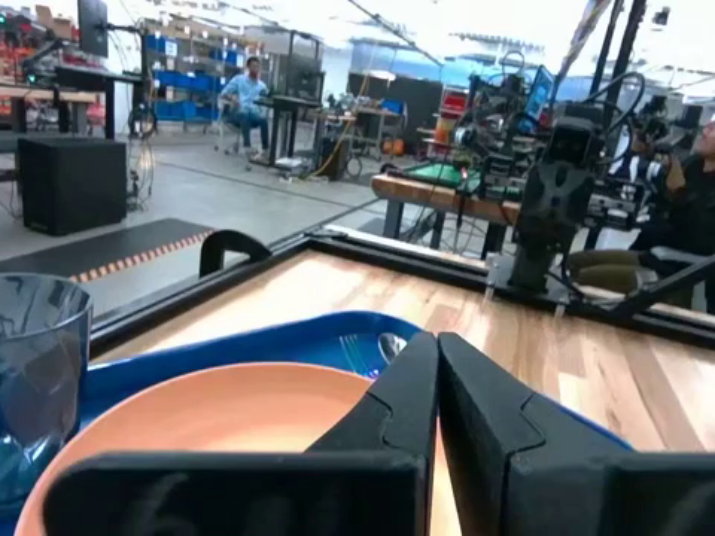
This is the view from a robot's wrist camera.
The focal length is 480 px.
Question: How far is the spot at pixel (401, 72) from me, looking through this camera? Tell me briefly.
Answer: The depth of the spot at pixel (401, 72) is 521 cm.

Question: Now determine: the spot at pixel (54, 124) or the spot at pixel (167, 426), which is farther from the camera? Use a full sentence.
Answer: As for the spot at pixel (54, 124) and the spot at pixel (167, 426), the farther away is the spot at pixel (54, 124).

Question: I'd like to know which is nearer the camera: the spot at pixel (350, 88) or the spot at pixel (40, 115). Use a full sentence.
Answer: From the camera's viewpoint, the closer of the spot at pixel (350, 88) and the spot at pixel (40, 115) is the spot at pixel (40, 115).

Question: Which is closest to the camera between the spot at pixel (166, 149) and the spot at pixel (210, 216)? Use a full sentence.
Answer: Between the spot at pixel (166, 149) and the spot at pixel (210, 216), the one more in the foreground is the spot at pixel (210, 216).

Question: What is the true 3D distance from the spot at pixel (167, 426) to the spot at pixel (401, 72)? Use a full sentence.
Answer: The segment joining the spot at pixel (167, 426) and the spot at pixel (401, 72) has a length of 539 cm.

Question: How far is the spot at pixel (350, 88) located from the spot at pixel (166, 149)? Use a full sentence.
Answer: The 3D distance between the spot at pixel (350, 88) and the spot at pixel (166, 149) comes to 223 cm.

